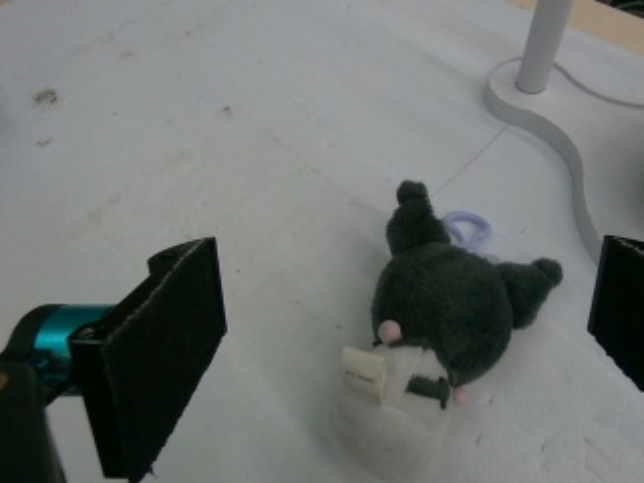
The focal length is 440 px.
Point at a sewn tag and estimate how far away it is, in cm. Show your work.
Location: (365, 365)
Endpoints: (343, 370), (384, 378)
Size in the image = sqrt((384 - 343)^2 + (378 - 370)^2) = 42 px
True size: about 1.6 cm
Distance from the camera = focal length * true size / size in the image = 440 * 1.6 / 42 = 16.8 cm
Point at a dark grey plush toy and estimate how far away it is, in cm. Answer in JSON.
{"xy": [453, 300], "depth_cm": 17.5}
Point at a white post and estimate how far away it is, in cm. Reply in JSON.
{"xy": [548, 49], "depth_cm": 27.5}
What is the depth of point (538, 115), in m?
0.281
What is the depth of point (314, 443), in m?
0.198
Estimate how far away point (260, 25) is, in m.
0.377
